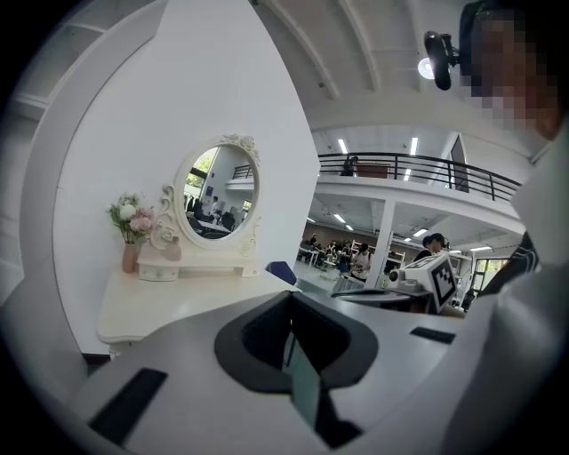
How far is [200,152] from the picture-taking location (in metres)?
0.546

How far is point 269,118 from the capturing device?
78.8cm

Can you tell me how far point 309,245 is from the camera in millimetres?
4959

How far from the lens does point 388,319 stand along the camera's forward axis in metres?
0.048

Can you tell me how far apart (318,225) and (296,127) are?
171.73 inches

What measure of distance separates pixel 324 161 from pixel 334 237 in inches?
118.62

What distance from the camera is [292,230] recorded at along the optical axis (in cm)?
134.5

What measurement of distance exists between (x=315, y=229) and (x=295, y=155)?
4.227 m

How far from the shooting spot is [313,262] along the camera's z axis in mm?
4964

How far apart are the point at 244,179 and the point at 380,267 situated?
2556 mm

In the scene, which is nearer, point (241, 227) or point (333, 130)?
point (241, 227)

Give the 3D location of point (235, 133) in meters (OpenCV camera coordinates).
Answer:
(-0.285, -0.528, 0.645)

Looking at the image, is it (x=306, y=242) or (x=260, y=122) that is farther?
(x=306, y=242)

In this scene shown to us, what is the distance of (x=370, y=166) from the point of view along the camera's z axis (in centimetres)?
239.0

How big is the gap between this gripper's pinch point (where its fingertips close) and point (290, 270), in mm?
1313

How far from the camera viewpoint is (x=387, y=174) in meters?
2.193

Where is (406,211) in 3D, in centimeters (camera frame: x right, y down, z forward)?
(237.6, -30.9, 209.5)

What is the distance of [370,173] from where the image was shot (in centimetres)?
245.5

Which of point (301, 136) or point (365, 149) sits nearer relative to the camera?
point (301, 136)

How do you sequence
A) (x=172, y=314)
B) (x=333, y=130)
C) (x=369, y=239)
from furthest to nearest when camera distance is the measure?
1. (x=369, y=239)
2. (x=333, y=130)
3. (x=172, y=314)

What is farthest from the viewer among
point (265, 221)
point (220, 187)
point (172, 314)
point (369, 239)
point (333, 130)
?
point (369, 239)

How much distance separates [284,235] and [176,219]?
87.7 cm

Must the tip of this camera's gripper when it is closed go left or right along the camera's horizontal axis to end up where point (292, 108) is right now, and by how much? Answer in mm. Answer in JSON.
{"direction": "right", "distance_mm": 55}

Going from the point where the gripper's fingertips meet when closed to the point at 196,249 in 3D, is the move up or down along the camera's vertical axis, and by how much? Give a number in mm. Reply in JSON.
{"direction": "down", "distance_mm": 74}

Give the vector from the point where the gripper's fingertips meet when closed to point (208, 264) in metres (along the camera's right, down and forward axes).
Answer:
(-0.407, 0.142, 0.518)

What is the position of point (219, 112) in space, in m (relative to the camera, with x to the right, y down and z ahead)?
(-0.358, -0.620, 0.550)

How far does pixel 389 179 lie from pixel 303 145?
200.4 centimetres
